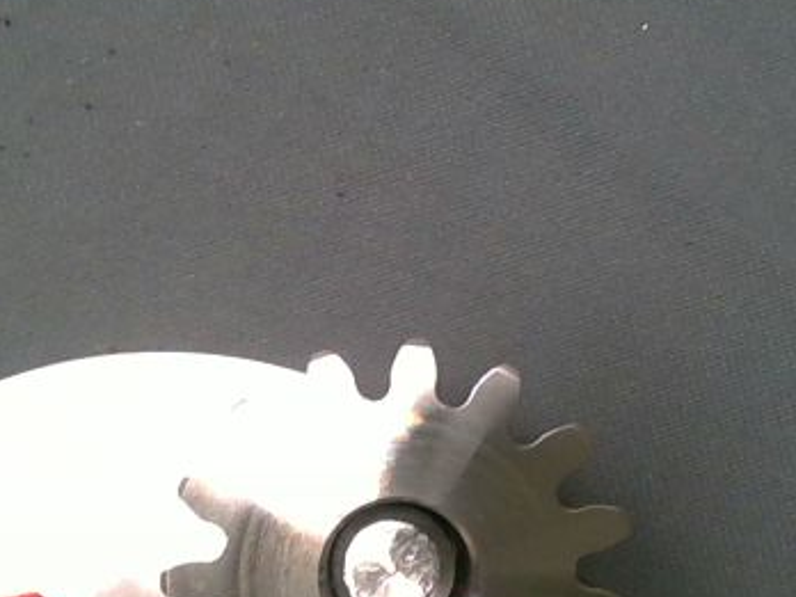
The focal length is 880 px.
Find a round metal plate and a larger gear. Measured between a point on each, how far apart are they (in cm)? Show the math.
Round metal plate: pixel (37, 483), depth ≈ 12.5 cm
Larger gear: pixel (399, 586), depth ≈ 9.5 cm
Difference across the image ≈ 5.2 cm
Depth difference = 12.5 - 9.5 = 3.0 cm
Distance = √(difference across the image² + depth difference²) = √(5.2² + 3.0²) = 6.0 cm
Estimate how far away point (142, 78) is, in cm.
13.5
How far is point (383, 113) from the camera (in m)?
0.14
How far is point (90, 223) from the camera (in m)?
0.13
